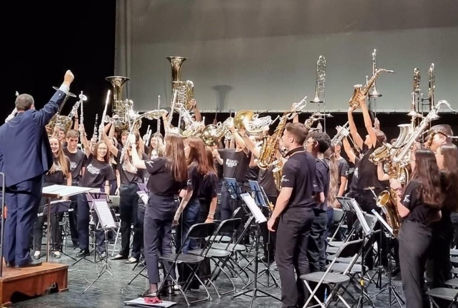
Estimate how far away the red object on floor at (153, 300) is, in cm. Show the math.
Edge pixels: (144, 300), (161, 300)
True size ≈ 18.5 cm
Apparent size = 161 - 144 = 17 px
Focal length ≈ 520 px
Distance = focal length · true size / apparent size = 520 · 18.5 / 17 = 565.9 cm
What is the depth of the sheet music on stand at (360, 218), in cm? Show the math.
Edge pixels: (353, 198), (370, 234)
True size ≈ 40.1 cm
Apparent size = √((370 - 353)² + (234 - 198)²) = 40 px
Distance = focal length · true size / apparent size = 520 · 40.1 / 40 = 521.3 cm
